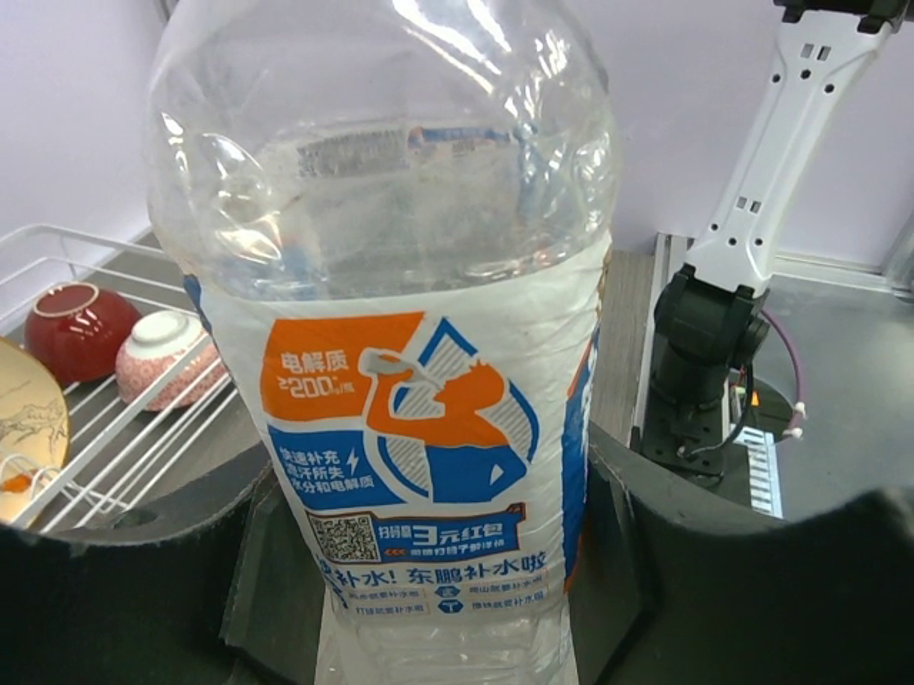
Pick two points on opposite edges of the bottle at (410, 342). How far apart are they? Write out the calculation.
Actual size ≈ 5.2 cm
Opposite edges: (216, 342), (596, 342)
Apparent size = 596 - 216 = 380 px
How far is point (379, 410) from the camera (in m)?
0.075
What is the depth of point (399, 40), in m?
0.069
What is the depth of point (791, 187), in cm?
39.7
